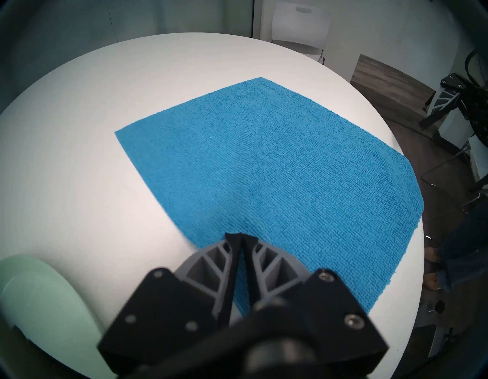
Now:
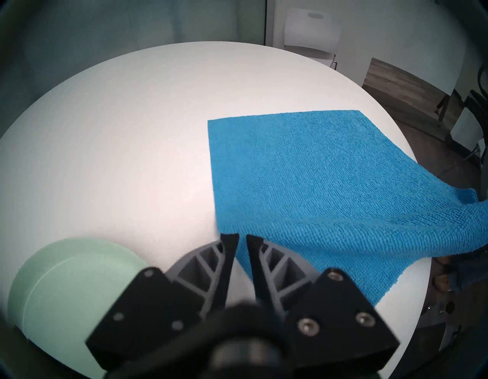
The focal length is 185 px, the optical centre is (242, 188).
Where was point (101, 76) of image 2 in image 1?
[75, 71]
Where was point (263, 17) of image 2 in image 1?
[251, 10]
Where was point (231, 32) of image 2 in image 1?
[217, 25]
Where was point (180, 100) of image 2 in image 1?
[149, 94]
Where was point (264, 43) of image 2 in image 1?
[251, 36]
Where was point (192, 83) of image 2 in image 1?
[165, 75]
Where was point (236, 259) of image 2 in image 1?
hidden
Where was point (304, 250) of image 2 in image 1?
hidden
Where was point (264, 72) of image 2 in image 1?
[244, 64]
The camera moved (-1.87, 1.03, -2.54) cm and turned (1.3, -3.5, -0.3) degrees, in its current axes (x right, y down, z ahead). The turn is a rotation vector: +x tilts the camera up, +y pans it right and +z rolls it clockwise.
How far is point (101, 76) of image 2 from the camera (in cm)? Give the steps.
Same point in image 1: (75, 71)
Lens distortion: too large to triangulate
Depth by eye ≈ 40.8 cm
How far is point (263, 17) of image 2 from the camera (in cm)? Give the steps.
Same point in image 1: (251, 10)
Lens distortion: too large to triangulate
Depth by eye ≈ 138.7 cm
